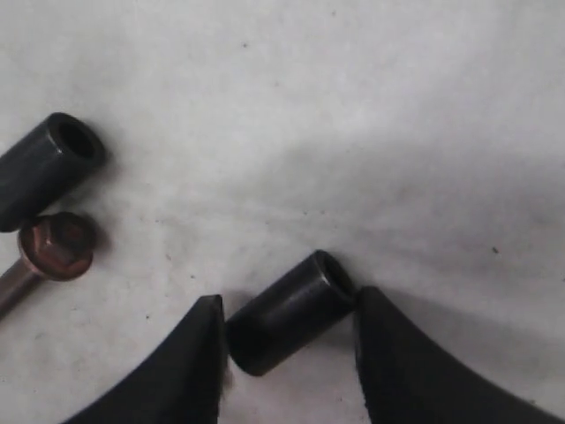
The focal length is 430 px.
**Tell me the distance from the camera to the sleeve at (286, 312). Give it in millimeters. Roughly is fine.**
Estimated at 104 mm.

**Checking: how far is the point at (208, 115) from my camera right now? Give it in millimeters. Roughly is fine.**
Roughly 114 mm.

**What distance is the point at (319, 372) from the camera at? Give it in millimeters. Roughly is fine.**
About 126 mm.

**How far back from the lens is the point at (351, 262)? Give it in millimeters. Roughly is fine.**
Approximately 117 mm.

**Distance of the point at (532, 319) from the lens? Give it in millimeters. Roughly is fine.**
Around 114 mm.

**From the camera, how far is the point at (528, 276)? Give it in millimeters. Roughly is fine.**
It's about 111 mm away.

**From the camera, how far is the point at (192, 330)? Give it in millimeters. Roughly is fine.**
Approximately 96 mm.

